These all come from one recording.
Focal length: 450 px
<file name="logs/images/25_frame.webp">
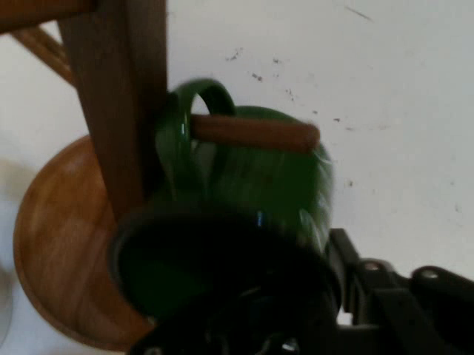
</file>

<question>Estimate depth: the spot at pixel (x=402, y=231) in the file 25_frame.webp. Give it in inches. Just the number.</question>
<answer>12.4</answer>
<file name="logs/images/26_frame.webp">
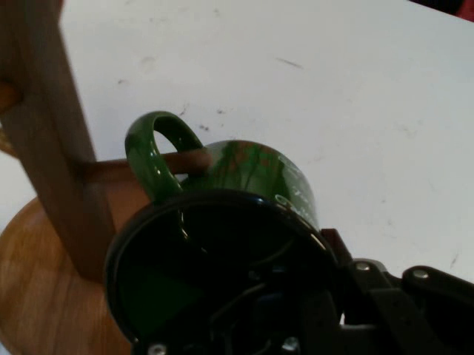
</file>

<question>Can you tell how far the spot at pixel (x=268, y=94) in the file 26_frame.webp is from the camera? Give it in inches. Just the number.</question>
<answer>17.2</answer>
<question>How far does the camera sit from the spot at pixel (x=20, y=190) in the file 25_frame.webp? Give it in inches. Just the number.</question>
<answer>11.6</answer>
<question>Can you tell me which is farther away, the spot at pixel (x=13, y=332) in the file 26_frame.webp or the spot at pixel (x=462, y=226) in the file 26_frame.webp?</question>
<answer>spot at pixel (x=462, y=226) in the file 26_frame.webp</answer>
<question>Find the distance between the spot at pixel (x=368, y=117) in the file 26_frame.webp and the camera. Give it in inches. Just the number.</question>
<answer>17.0</answer>
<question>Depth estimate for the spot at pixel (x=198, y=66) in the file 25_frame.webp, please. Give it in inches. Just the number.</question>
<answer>14.2</answer>
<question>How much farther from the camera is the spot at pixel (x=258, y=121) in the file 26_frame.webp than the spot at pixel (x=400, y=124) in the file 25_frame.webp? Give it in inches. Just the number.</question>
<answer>2.4</answer>
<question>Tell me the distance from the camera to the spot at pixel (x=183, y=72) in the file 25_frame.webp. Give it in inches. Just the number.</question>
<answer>14.0</answer>
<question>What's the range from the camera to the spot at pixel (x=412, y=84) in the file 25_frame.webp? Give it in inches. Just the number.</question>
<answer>14.9</answer>
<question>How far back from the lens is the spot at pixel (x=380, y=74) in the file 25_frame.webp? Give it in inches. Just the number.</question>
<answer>15.0</answer>
